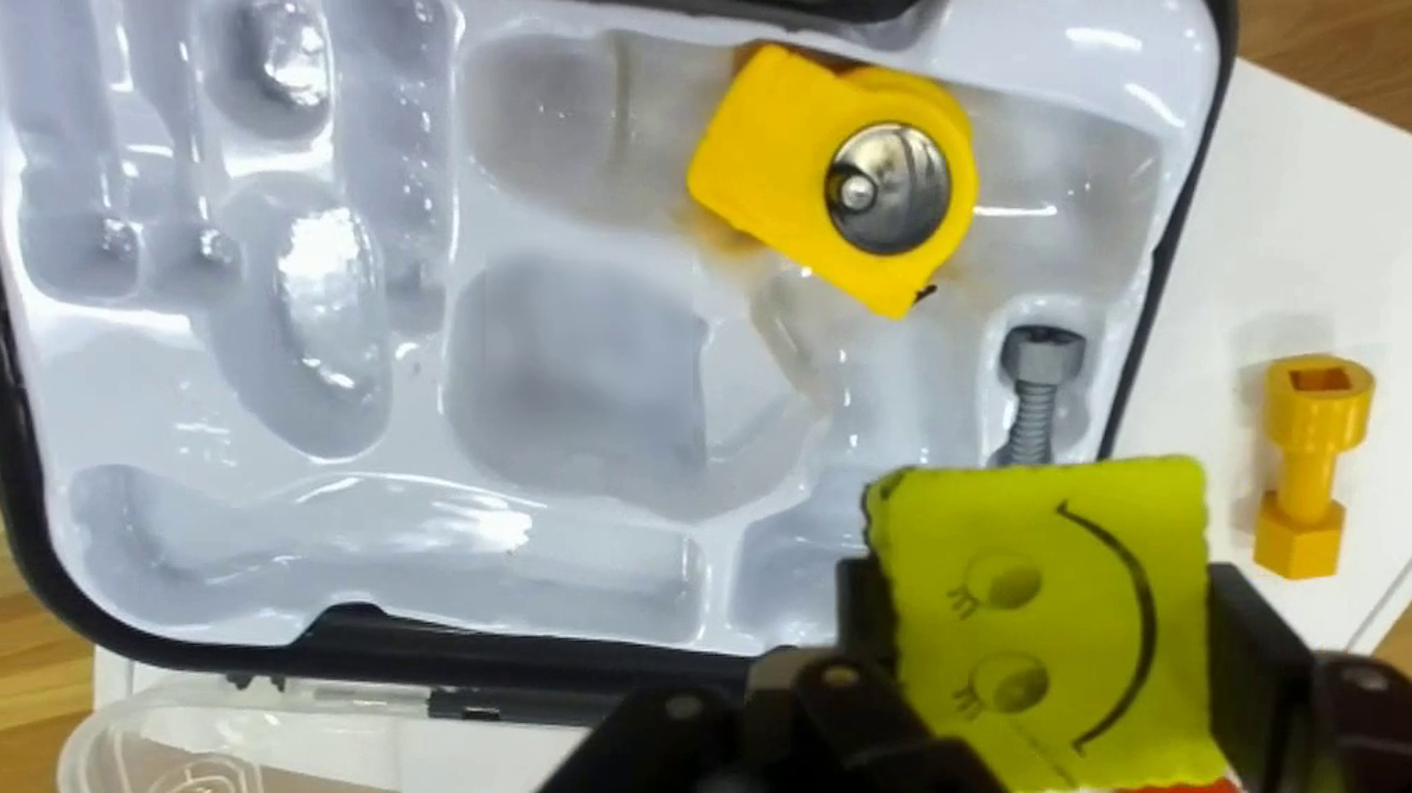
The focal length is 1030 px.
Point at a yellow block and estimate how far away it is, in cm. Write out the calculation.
Pixel: (1039, 557)
Edges: (1032, 468), (1059, 789)
Apparent size = sqrt((1059 - 1032)^2 + (789 - 468)^2) = 322 px
True size: about 4.9 cm
Depth = focal length * true size / apparent size = 1030 * 4.9 / 322 = 15.7 cm
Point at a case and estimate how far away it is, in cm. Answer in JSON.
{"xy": [443, 429], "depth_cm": 26.3}
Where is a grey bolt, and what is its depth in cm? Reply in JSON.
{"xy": [1045, 352], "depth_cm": 25.3}
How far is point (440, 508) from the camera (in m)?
0.277
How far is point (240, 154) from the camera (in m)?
0.230
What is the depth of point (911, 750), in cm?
10.3
